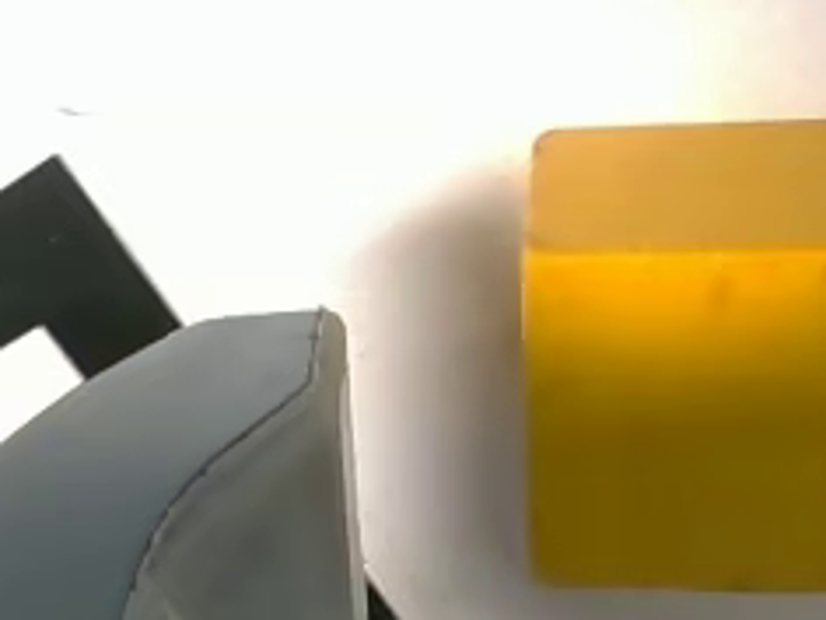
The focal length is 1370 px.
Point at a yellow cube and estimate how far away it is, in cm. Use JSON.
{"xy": [733, 355], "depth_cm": 13.4}
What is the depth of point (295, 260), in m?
0.182
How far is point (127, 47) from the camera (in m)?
0.171
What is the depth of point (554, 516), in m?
0.148
